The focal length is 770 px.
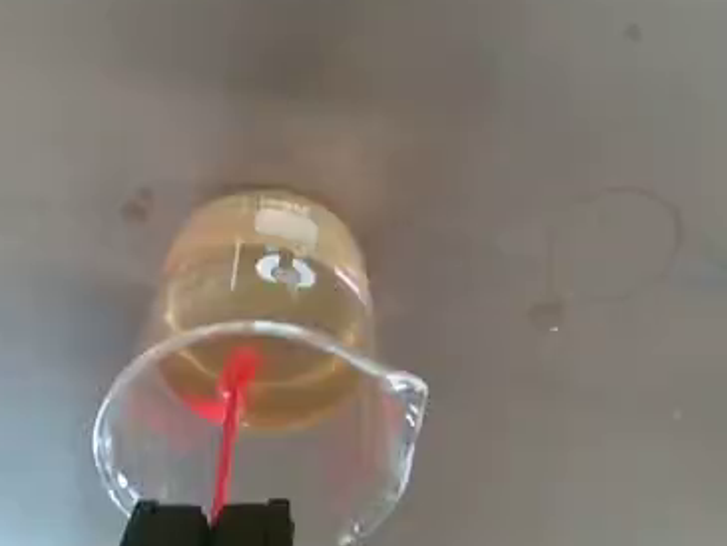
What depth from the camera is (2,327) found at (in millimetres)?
273

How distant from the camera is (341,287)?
0.213 metres

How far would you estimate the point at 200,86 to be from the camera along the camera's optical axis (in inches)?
9.35

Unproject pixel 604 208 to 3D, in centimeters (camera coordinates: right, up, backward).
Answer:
(7.8, 2.1, -26.5)

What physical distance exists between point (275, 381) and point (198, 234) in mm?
52

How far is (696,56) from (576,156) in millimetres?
43

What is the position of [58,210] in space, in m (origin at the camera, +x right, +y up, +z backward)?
(-0.104, 0.022, -0.253)

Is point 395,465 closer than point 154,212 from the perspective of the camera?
Yes

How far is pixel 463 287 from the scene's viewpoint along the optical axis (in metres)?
0.276

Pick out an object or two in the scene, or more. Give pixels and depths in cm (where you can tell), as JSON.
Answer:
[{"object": "measuring cup", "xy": [267, 299], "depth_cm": 18.8}, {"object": "thin red stick", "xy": [226, 447]}]

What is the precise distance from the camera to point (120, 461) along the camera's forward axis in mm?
188

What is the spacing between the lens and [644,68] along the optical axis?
24.5cm

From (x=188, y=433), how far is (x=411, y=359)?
9.9 cm

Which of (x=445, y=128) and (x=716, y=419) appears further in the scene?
(x=716, y=419)

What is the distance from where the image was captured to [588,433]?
31.0cm

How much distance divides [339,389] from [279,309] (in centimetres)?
5.9

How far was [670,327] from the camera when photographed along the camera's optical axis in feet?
0.947

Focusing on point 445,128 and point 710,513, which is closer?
point 445,128
